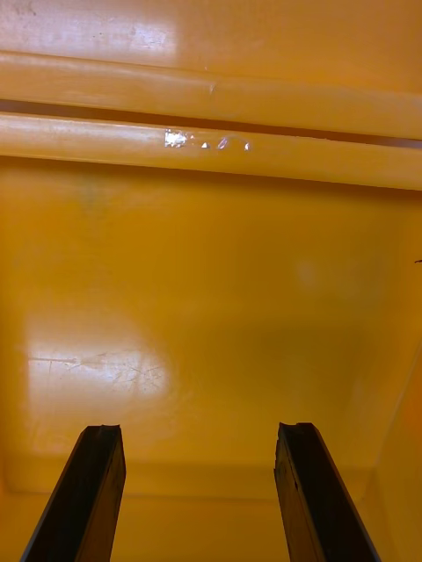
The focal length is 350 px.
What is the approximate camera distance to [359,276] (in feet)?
0.71

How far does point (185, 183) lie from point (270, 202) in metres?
0.05

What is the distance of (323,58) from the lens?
172 millimetres

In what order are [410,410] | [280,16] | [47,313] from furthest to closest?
1. [410,410]
2. [47,313]
3. [280,16]

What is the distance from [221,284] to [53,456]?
0.627 ft

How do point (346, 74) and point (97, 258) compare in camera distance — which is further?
point (97, 258)

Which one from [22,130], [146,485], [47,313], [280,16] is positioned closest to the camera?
[22,130]

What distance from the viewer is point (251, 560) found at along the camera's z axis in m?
0.26

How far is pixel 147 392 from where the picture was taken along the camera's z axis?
0.24 m

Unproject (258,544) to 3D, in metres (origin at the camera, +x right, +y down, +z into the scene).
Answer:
(0.043, 0.211, 0.264)

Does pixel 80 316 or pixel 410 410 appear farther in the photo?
pixel 410 410

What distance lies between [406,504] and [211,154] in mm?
284

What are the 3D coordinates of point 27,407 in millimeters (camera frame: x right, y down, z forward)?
(-126, 98, 247)

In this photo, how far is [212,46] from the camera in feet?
0.56

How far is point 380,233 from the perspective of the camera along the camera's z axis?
0.678ft

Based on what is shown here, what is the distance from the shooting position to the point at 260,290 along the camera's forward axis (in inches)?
8.58

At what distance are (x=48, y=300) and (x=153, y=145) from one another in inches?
5.35

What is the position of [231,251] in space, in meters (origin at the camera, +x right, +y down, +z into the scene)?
(0.017, -0.013, 0.208)

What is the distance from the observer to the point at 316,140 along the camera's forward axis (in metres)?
0.13

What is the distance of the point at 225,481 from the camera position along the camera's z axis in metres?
0.28

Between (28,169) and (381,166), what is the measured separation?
17.4 centimetres

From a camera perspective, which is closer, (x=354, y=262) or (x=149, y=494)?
(x=354, y=262)
